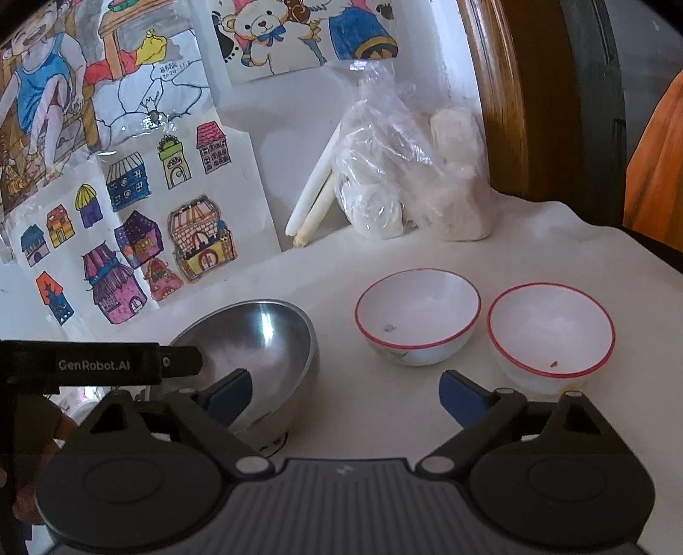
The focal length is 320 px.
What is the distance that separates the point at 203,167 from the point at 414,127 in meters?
0.252

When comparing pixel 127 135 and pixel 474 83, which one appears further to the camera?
pixel 474 83

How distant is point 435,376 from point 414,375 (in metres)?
0.014

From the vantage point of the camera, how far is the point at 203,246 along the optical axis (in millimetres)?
379

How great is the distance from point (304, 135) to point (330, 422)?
34.8 cm

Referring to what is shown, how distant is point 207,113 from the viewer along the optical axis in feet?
1.012

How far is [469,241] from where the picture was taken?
34.0 cm

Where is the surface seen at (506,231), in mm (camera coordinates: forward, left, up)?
(336, -191, 77)

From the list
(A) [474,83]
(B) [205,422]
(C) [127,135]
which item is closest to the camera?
(B) [205,422]

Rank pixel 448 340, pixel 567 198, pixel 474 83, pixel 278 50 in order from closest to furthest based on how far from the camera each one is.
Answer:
1. pixel 448 340
2. pixel 278 50
3. pixel 474 83
4. pixel 567 198

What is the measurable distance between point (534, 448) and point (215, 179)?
40.4cm

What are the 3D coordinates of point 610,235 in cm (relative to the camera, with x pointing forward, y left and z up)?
(27.1, -31.2, 7.2)

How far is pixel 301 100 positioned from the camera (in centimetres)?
35.2

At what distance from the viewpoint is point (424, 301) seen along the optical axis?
0.823 ft

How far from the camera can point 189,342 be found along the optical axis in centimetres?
20.8

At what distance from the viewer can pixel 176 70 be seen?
26.5cm

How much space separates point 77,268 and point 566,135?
780 mm

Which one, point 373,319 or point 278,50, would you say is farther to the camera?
point 278,50

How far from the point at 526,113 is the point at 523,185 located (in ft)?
0.368

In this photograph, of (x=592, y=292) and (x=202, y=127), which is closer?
(x=592, y=292)

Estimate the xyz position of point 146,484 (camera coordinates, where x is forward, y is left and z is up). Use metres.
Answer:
(0.042, 0.037, -0.034)

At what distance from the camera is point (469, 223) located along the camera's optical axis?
12.51 inches

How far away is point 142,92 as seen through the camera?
25.9 cm
